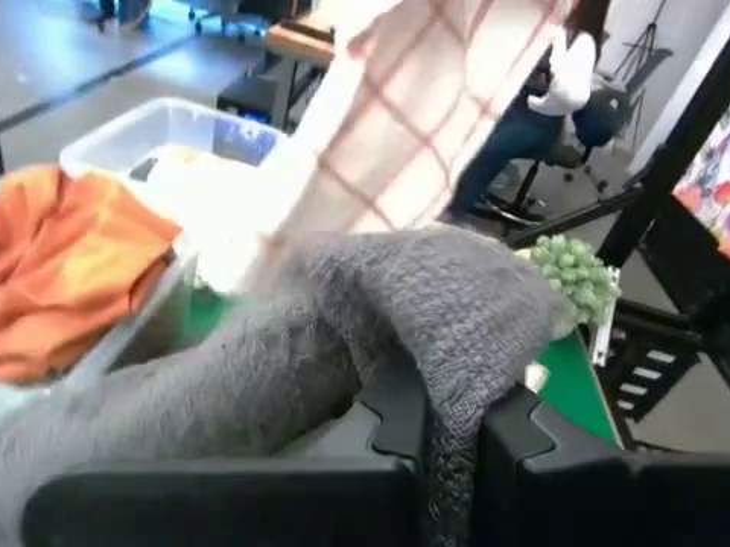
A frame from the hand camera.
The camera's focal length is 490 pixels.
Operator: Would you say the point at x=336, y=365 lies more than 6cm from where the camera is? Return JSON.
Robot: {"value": true}
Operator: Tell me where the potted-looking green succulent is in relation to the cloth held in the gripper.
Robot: The green succulent is just to the right of the held cloth.
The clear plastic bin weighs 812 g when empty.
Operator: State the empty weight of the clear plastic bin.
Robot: The clear plastic bin weighs 812 g when empty.
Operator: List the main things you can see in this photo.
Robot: In view are a gripper, a grey cloth, an orange cloth, a clear plastic bin, a white cloth with reddish lines, a green plant, a green surface, chairs and a seated person.
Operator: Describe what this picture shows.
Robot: A black gripper pinches a grey cloth above a green surface, with other fabrics, a clear plastic bin and a green plant nearby and a person seated in the background.
